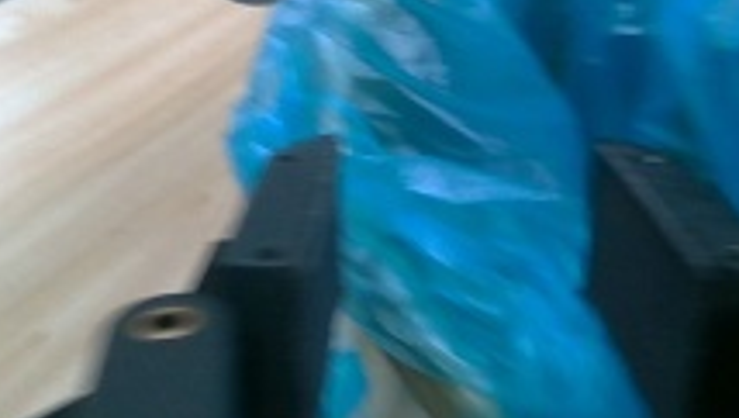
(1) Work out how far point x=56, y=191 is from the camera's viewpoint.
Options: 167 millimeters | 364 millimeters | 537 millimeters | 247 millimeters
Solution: 364 millimeters
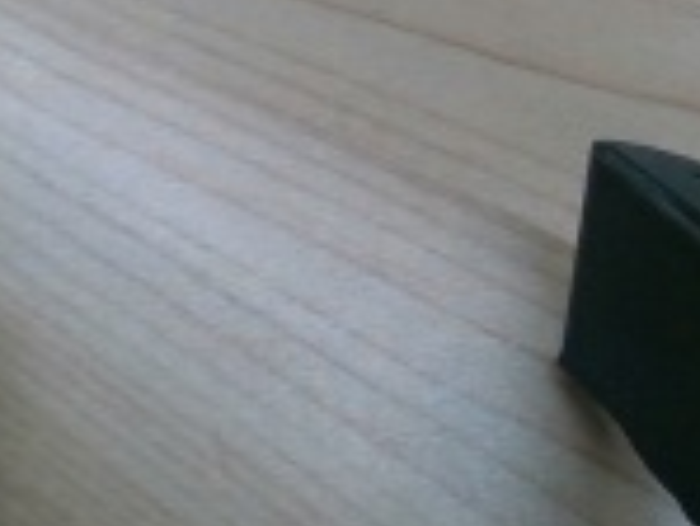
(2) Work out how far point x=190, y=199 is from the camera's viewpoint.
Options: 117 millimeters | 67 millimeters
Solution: 117 millimeters
